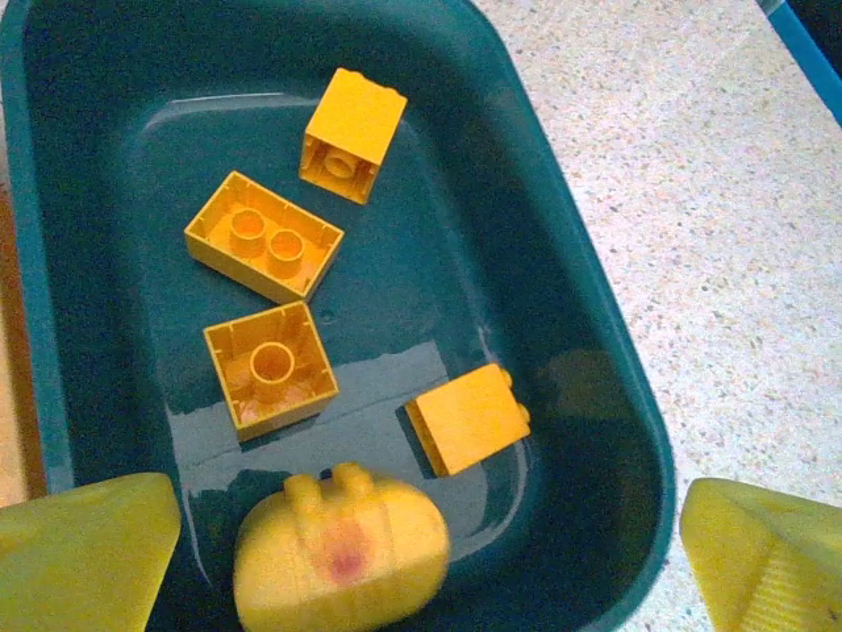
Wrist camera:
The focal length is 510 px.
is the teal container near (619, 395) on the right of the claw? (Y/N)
Y.
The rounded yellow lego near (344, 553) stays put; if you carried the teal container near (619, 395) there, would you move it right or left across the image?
Left.
